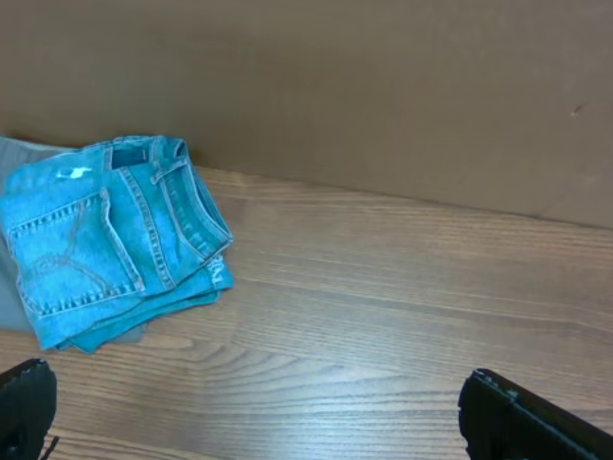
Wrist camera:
### Which of these is tinier in real life, the back pocket seen at [67, 249] or the denim seen at [117, 233]?
back pocket

### what's the camera-frame offset from the denim seen at [117, 233] to the back pocket seen at [67, 249] (left/right, up/down, forward/back)? Answer in cm.
left 6.0, down 1.8 and forward 0.5

